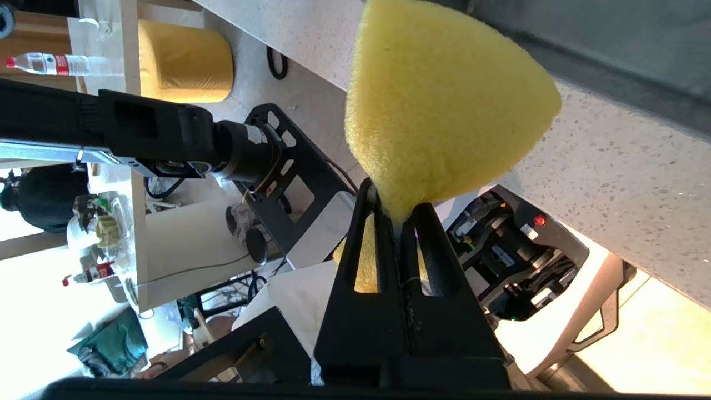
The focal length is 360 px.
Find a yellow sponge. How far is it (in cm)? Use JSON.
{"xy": [452, 104], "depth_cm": 9.0}
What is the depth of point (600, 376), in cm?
112.6
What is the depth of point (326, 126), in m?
1.79
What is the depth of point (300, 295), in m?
0.28
